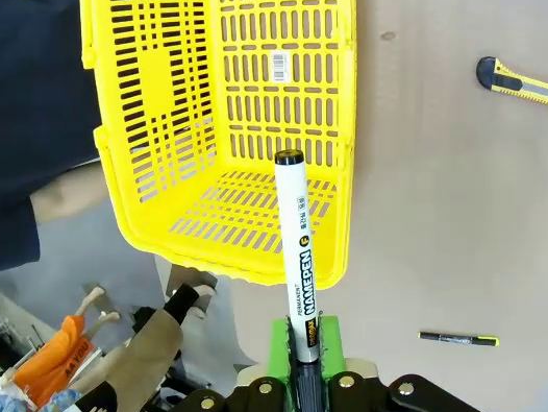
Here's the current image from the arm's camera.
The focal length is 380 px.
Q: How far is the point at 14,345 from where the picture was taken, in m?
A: 4.376 meters
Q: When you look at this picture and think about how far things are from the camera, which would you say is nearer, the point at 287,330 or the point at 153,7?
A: the point at 287,330
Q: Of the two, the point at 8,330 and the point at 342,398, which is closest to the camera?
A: the point at 342,398
